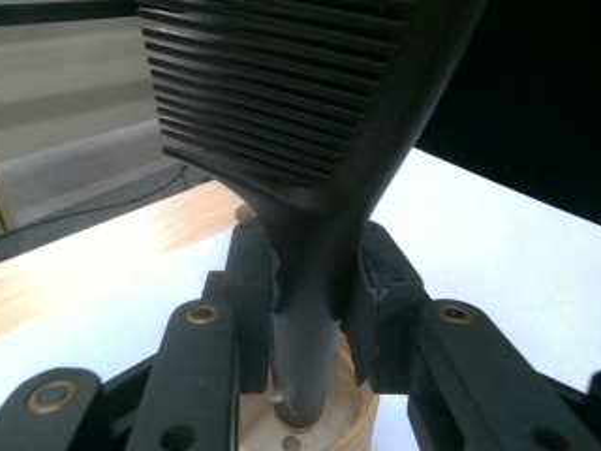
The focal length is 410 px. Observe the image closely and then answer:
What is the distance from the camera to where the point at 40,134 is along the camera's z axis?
1215 millimetres

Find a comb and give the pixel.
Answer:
(292, 121)

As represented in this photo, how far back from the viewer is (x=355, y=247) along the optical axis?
87 mm

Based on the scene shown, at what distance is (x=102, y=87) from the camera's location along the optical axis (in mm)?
1284

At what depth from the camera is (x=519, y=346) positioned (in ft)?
0.99

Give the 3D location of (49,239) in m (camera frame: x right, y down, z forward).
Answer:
(-0.865, 0.049, 1.334)

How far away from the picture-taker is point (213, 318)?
69 millimetres

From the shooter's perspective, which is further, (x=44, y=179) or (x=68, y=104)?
(x=44, y=179)

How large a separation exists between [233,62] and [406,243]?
0.33 meters

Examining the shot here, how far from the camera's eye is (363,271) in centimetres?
8.8

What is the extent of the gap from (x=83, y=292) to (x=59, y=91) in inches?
45.20

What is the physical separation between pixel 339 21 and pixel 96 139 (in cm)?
161.4

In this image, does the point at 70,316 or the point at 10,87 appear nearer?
the point at 70,316

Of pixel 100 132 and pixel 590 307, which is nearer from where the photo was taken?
pixel 590 307

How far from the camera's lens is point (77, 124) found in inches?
50.64

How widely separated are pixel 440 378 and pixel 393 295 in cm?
1.8

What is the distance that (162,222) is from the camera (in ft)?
1.30

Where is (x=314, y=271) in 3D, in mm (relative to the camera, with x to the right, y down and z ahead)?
(3, 10, 88)
